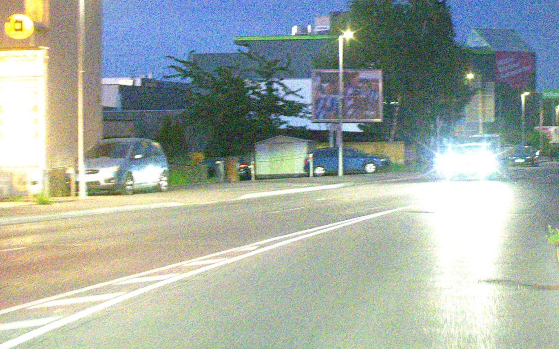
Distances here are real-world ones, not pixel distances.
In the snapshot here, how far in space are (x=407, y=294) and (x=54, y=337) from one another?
4114 millimetres

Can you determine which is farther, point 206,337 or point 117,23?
point 117,23

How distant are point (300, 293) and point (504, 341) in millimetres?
3310

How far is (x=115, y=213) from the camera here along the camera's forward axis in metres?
28.2

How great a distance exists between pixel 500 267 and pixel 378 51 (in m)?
58.6

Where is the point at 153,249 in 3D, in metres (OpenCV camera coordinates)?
(-1.67, 0.99, 18.60)

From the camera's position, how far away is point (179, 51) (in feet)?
247

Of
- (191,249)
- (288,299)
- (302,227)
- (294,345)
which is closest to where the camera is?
(294,345)

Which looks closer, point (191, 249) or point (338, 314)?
point (338, 314)

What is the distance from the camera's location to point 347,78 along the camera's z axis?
7390 cm

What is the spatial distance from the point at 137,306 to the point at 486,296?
11.2 ft

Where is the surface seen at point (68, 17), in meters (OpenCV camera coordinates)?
(-7.21, -5.34, 47.83)

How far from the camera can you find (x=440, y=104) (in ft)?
255

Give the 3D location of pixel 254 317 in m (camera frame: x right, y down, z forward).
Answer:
(-0.21, 1.19, 11.67)

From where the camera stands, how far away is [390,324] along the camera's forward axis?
36.6 feet

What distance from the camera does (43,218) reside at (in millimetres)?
26056

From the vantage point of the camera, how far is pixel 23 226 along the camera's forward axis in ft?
77.9

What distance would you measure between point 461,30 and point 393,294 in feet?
208

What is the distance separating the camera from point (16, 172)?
30.9m

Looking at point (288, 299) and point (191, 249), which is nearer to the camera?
point (288, 299)

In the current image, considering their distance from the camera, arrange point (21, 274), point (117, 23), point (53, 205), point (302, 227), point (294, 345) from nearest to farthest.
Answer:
point (294, 345)
point (21, 274)
point (302, 227)
point (53, 205)
point (117, 23)

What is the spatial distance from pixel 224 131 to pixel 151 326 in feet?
202

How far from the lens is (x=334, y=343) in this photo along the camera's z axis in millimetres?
10223
